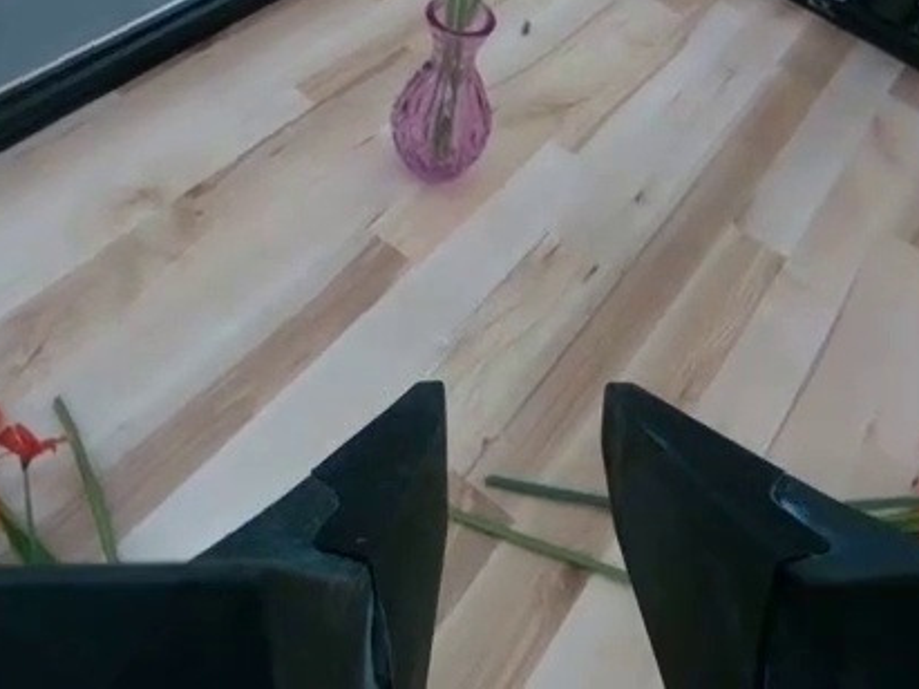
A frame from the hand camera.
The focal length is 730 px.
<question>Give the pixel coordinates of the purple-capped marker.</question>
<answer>There isn't a purple-capped marker in this view.</answer>
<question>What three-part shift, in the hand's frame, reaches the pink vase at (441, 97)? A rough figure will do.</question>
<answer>The move is 0.02 meters to the left, 0.02 meters up and 0.33 meters forward.</answer>
